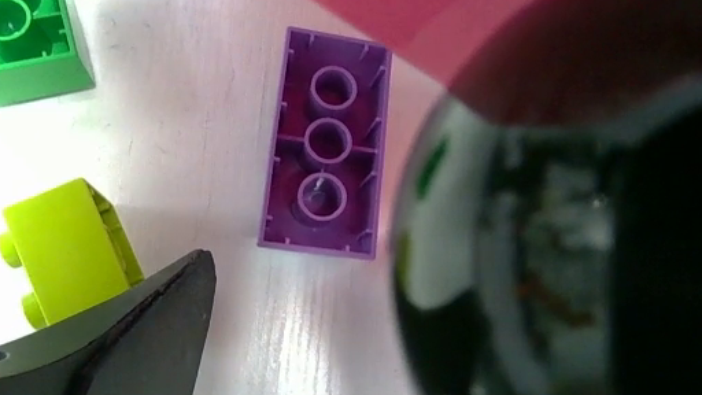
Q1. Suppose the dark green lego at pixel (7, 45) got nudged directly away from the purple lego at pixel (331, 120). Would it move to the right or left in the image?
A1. Left.

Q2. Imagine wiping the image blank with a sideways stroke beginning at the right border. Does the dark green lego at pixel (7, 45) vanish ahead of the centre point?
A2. No.

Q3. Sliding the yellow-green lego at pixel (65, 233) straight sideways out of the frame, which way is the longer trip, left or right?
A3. Right.

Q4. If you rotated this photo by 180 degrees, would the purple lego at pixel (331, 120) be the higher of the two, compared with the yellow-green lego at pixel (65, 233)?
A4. No.

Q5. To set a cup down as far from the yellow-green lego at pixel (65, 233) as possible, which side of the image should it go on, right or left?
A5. Right.

